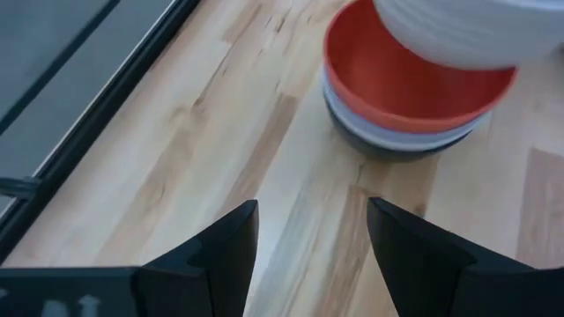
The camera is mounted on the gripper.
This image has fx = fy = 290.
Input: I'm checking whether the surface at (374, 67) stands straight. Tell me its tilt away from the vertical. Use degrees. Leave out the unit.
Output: 55
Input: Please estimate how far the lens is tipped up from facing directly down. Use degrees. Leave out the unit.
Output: 25
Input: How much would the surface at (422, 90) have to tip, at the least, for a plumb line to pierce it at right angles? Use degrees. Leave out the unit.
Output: 32
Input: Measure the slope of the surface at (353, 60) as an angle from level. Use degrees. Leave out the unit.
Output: 53
